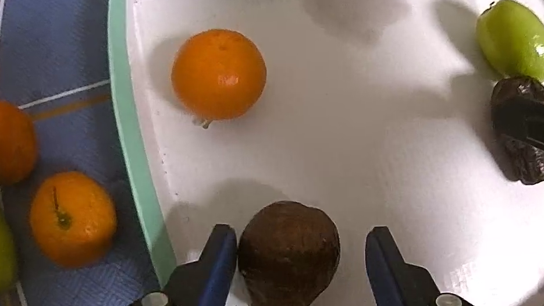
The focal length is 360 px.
[request] Which way would a fan aimed from the dark wrinkled fruit located at (533, 164) at the brown round fruit located at (289, 263) push the air, left or right as seen by the camera?
[reply] left
[request] If you numbered the brown round fruit located at (289, 263) and the dark wrinkled fruit located at (533, 164) from left to right, which would get number 1: the dark wrinkled fruit located at (533, 164) or the brown round fruit located at (289, 263)?
[reply] the brown round fruit
[request] For someone standing behind the camera and looking the same way, is the green fruit located at (516, 39) to their right or left?
[reply] right
[request] If the green fruit located at (516, 39)'s image x-coordinate (increasing rightward) were mistakenly reported using the orange located at (219, 74)'s, would the value be too small or too large?
[reply] too small
